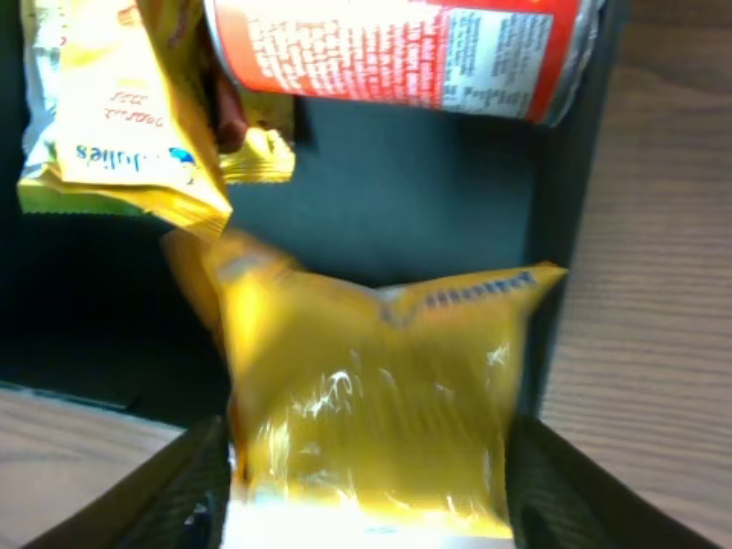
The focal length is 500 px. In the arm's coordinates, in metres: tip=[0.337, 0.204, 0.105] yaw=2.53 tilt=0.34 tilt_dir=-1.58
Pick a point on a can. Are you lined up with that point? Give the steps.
Can: pixel (461, 55)
Spot straight below the gripper: (358, 453)
Error right in the picture ≈ 0.016 m
Error up in the picture ≈ 0.086 m
Picture right, in the arm's axes = (cos(yaw), sin(yaw)) = (cos(2.53), sin(2.53)) = (-0.819, 0.574)
Picture up, in the arm's axes = (-sin(yaw), cos(yaw)) = (-0.574, -0.819)
Move = error right × picture right + error up × picture up = 0.016 × (-0.819, 0.574) + 0.086 × (-0.574, -0.819) = (-0.062, -0.061) m
Target = tip + move = (0.337, 0.204) + (-0.062, -0.061) = (0.275, 0.143) m
Distance to move = √((-0.062)² + (-0.061)²) = 0.087 m
Lined up (within 0.02 m)? 0.087 ≥ 0.02, so no
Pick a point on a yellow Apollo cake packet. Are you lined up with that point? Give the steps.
Yellow Apollo cake packet: pixel (403, 485)
Spot straight below the gripper: (358, 453)
Error right in the picture ≈ 0.009 m
Error up in the picture ≈ -0.001 m
Picture right, in the arm's axes = (cos(yaw), sin(yaw)) = (cos(2.53), sin(2.53)) = (-0.819, 0.574)
Picture up, in the arm's axes = (-sin(yaw), cos(yaw)) = (-0.574, -0.819)
Move = error right × picture right + error up × picture up = 0.009 × (-0.819, 0.574) + (-0.001) × (-0.574, -0.819) = (-0.007, 0.006) m
Target = tip + move = (0.337, 0.204) + (-0.007, 0.006) = (0.330, 0.210) m
Distance to move = √((-0.007)² + 0.006²) = 0.009 m
Lined up (within 0.02 m)? 0.009 < 0.02, so yes
